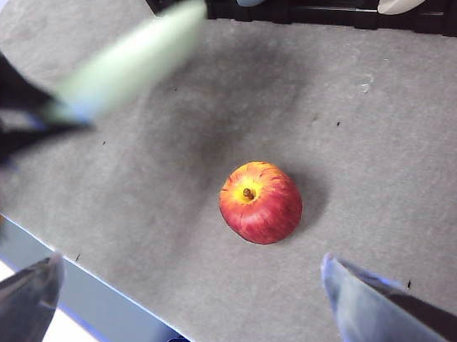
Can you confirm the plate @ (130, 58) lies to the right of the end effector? no
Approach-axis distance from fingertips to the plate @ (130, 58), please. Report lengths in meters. Roughly 0.174 metres ahead of the tips.
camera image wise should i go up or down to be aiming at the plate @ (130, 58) Up, in the image.
